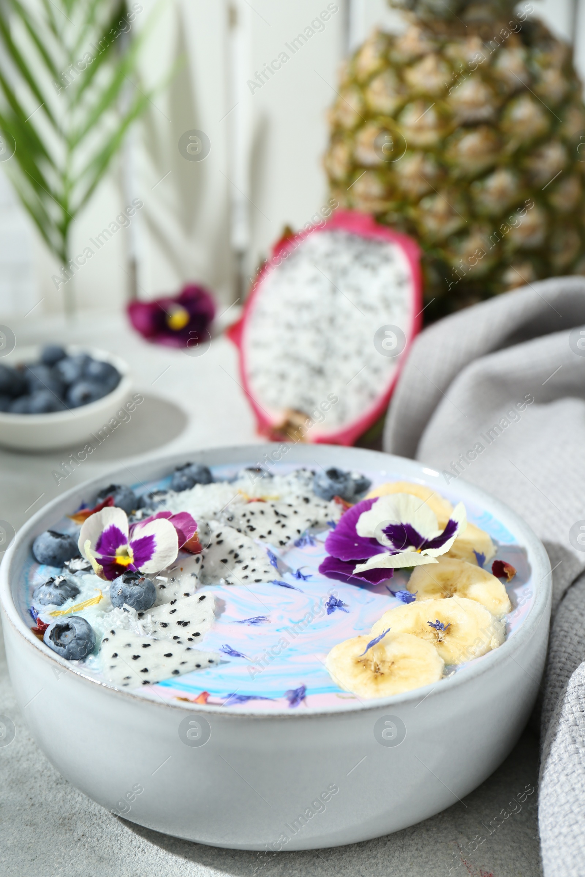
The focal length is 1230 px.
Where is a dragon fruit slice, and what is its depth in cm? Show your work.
Pixel: (328, 330)
Opposite edges: (286, 437), (372, 219)
Size in pixels = sqrt((372 - 286)^2 + (437 - 219)^2) = 234 px
Real size ≈ 9.8 cm
Distance from the camera = focal length * real size / size in pixels = 1230 * 9.8 / 234 = 51.5 cm
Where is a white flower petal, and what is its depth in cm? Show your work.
Pixel: (397, 516)
Opposite edges: (358, 519), (435, 515)
Size in pixels = sqrt((435 - 358)^2 + (519 - 515)^2) = 77 px
Real size ≈ 2.3 cm
Distance from the camera = focal length * real size / size in pixels = 1230 * 2.3 / 77 = 36.7 cm
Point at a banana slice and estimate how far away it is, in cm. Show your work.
Pixel: (447, 626)
Opposite edges: (379, 619), (504, 635)
Size in pixels = sqrt((504 - 379)^2 + (635 - 619)^2) = 126 px
Real size ≈ 3.3 cm
Distance from the camera = focal length * real size / size in pixels = 1230 * 3.3 / 126 = 32.2 cm
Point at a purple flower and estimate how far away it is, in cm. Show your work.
Pixel: (388, 538)
Opposite edges: (321, 564), (465, 515)
Size in pixels = sqrt((465 - 321)^2 + (564 - 515)^2) = 152 px
Real size ≈ 4.4 cm
Distance from the camera = focal length * real size / size in pixels = 1230 * 4.4 / 152 = 35.6 cm
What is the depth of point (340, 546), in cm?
35.6
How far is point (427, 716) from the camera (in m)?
0.296
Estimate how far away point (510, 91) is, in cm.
51.0
